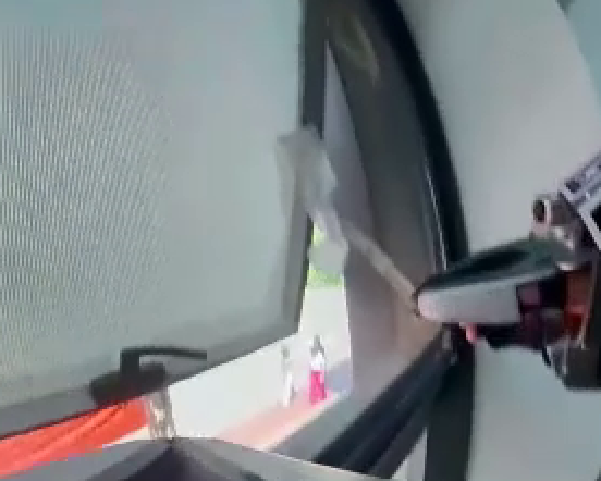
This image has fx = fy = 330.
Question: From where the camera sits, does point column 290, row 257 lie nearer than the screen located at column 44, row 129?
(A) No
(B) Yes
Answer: A

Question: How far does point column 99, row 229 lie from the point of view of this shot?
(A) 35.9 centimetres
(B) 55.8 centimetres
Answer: A

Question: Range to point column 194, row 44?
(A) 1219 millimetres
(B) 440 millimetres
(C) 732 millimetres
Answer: B

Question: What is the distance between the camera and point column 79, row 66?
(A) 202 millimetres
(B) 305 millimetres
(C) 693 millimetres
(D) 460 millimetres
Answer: B

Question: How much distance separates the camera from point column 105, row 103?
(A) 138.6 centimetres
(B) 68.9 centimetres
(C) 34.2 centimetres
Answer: C

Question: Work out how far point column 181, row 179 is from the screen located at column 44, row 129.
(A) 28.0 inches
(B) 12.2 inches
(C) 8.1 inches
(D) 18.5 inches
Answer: C

